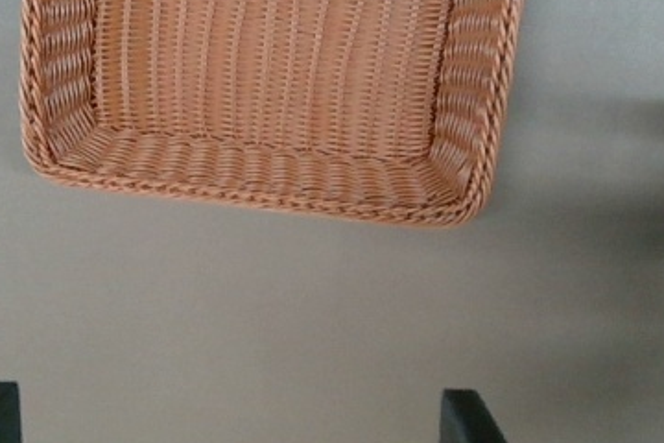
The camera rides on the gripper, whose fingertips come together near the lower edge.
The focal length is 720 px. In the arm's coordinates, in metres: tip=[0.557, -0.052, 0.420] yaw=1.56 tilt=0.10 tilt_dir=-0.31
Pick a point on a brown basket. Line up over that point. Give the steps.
Brown basket: pixel (268, 30)
Going straight down, the gripper lands at: (279, 141)
Offset right in the picture: about -0.007 m
Offset up in the picture: about 0.088 m
Picture right, in the arm's axes = (cos(yaw), sin(yaw)) = (cos(1.56), sin(1.56)) = (0.011, 1.000)
Picture up, in the arm's axes = (-sin(yaw), cos(yaw)) = (-1.000, 0.011)
Move = offset right * picture right + offset up * picture up = -0.007 * (0.011, 1.000) + 0.088 * (-1.000, 0.011) = (-0.088, -0.006) m
New position = tip + move = (0.557, -0.052) + (-0.088, -0.006) = (0.469, -0.058) m
Length of the move = sqrt((-0.088)^2 + (-0.006)^2) = 0.088 m
Lined up before moving (within 0.02 m)? 0.088 >= 0.02, so no
